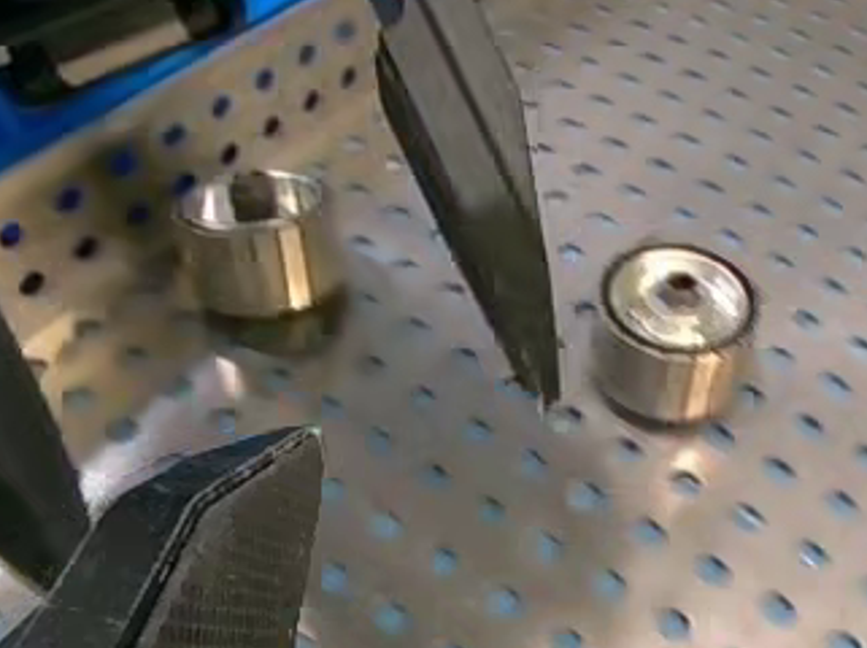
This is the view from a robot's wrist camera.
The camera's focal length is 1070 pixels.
range to the metal roller at (x=673, y=346) (m) = 0.223
the metal roller at (x=673, y=346) aperture needed (m) = 0.033
